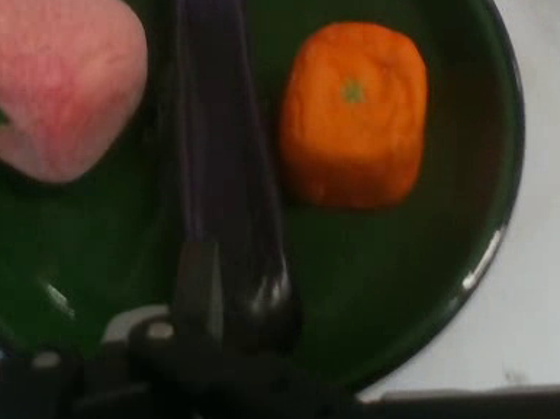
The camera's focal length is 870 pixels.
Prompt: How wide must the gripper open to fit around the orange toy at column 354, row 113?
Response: The real-world width of the orange toy at column 354, row 113 is close to 51 millimeters.

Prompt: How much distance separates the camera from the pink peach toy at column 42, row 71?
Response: From the look of it, the pink peach toy at column 42, row 71 is 293 millimeters from the camera.

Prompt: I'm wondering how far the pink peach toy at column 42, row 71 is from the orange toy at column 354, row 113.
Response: The straight-line distance between the orange toy at column 354, row 113 and the pink peach toy at column 42, row 71 is 107 millimeters.

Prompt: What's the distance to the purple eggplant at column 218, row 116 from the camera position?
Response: The picture puts the purple eggplant at column 218, row 116 at a depth of 320 millimeters.

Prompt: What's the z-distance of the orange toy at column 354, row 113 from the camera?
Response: The distance between the lens and the orange toy at column 354, row 113 is 303 millimeters.

